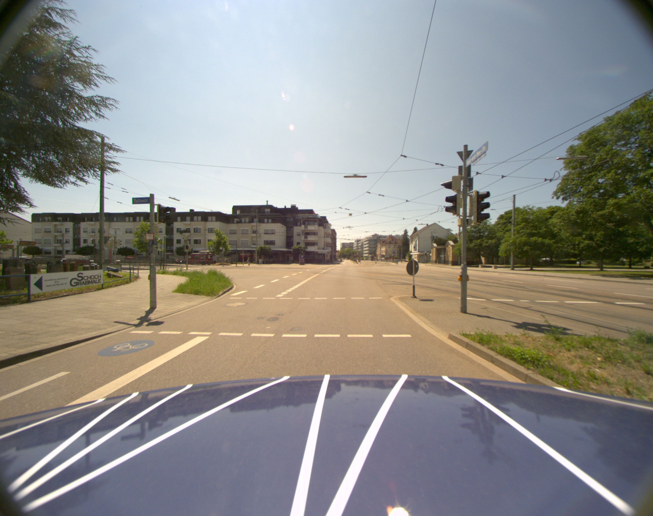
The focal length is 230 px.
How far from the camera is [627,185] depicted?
62.7ft

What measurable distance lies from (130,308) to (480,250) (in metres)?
46.8

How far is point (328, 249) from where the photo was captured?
67952 mm

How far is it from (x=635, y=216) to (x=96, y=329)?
97.3 ft

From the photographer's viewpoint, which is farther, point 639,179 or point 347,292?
point 639,179

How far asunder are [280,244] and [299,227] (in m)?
8.45

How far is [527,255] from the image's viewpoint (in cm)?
2959

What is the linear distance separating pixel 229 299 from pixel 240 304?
60.7 inches

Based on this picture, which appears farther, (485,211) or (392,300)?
(392,300)

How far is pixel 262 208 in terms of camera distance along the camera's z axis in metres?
60.9

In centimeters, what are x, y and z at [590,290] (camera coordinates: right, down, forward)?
(1470, 166, 1285)

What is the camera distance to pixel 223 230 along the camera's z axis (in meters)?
56.6

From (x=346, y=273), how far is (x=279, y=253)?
35507mm

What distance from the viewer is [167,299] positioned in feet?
28.9

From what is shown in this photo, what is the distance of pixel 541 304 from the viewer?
29.1 feet

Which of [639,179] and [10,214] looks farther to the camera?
[639,179]

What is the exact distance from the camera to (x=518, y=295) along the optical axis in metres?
10.9

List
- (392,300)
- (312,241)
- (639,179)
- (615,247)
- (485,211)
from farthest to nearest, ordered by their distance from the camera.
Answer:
(312,241), (615,247), (639,179), (392,300), (485,211)

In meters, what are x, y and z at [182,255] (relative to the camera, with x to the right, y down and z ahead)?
(-33.53, -1.22, 52.84)

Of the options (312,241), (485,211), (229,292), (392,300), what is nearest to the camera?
(485,211)

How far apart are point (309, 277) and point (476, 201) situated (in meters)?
14.4

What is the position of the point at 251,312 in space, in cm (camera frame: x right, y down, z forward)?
(-247, 167, 744)

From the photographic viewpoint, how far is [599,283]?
16.5 metres
